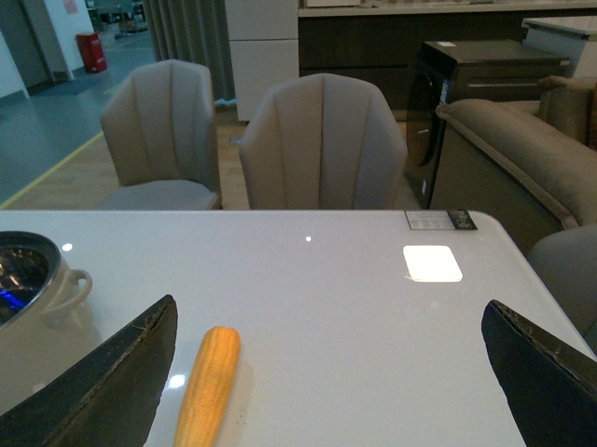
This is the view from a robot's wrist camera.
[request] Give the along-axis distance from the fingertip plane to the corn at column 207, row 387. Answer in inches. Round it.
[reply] 7 inches
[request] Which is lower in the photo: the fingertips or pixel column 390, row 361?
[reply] pixel column 390, row 361
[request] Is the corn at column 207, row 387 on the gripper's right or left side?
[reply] left
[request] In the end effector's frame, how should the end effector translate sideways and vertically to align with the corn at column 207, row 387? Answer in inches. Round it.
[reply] left 4 inches and down 11 inches
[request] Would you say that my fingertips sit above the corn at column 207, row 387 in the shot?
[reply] yes
